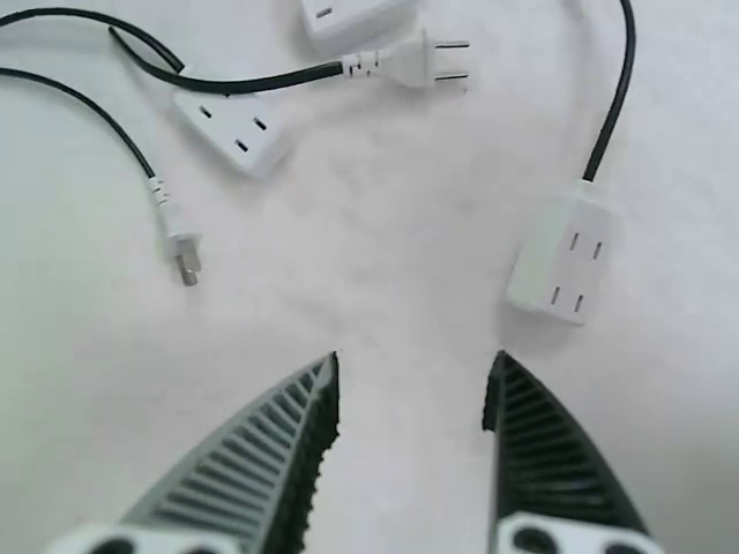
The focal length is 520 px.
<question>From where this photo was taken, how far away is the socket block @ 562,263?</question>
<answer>Roughly 8.8 in.</answer>
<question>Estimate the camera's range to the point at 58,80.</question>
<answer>About 9.9 in from the camera.</answer>
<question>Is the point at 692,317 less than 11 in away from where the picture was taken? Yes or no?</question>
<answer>yes</answer>
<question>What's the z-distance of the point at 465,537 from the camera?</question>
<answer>8.9 in.</answer>
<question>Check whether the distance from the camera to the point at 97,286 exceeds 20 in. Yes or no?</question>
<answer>no</answer>
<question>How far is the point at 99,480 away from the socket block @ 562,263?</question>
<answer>That's roughly 9.3 in.</answer>
